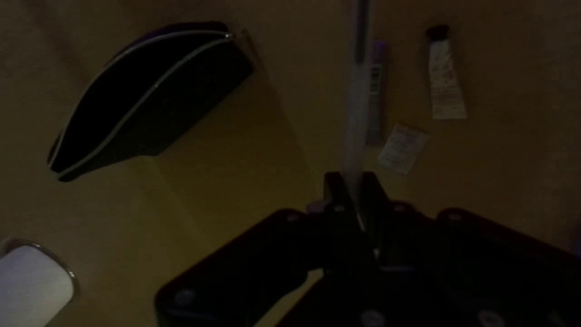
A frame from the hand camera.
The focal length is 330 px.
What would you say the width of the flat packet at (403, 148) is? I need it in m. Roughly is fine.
Something like 0.03 metres.

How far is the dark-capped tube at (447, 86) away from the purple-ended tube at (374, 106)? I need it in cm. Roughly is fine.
Around 6 centimetres.

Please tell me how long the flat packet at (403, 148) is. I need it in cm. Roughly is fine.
Around 5 centimetres, longest side.

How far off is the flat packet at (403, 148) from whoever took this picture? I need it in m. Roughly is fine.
0.32 metres from the camera.

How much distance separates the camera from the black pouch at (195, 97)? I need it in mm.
The black pouch at (195, 97) sits about 284 millimetres away.

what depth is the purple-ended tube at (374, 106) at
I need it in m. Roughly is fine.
That's 0.30 metres.

